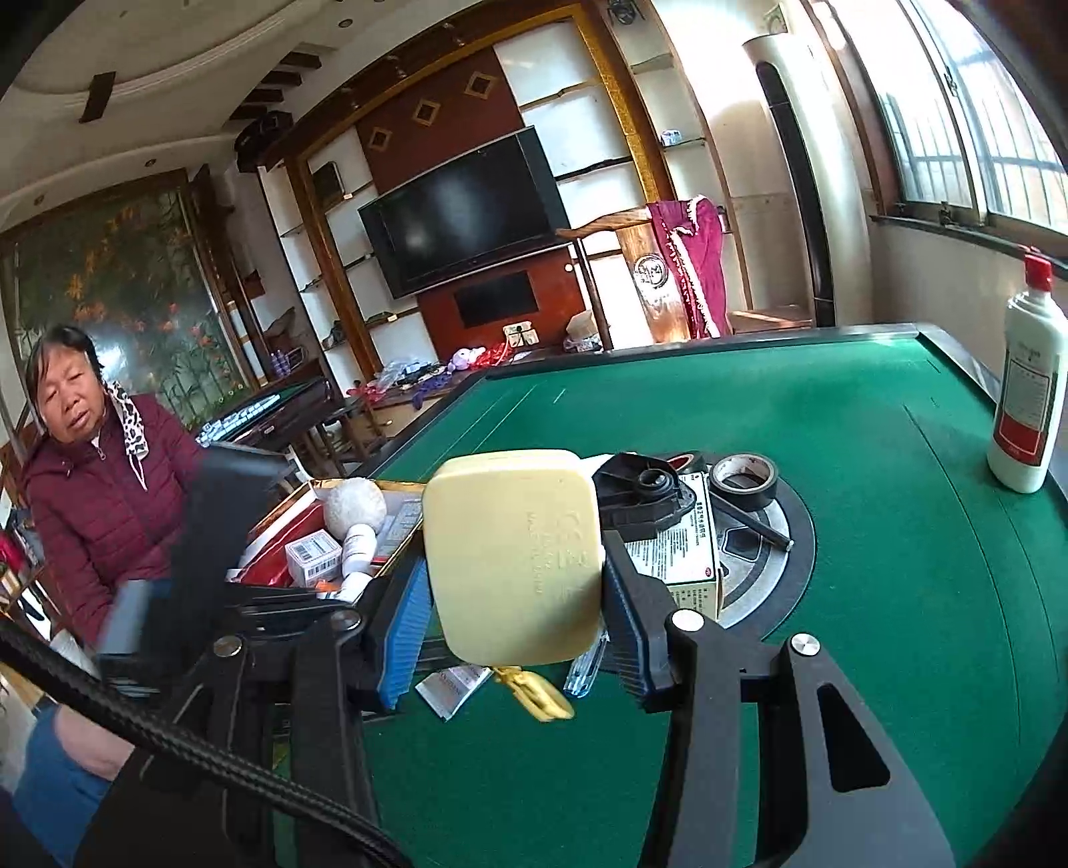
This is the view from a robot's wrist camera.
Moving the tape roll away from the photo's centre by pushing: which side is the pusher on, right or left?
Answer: Left.
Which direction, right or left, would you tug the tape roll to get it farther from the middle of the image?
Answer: Right.
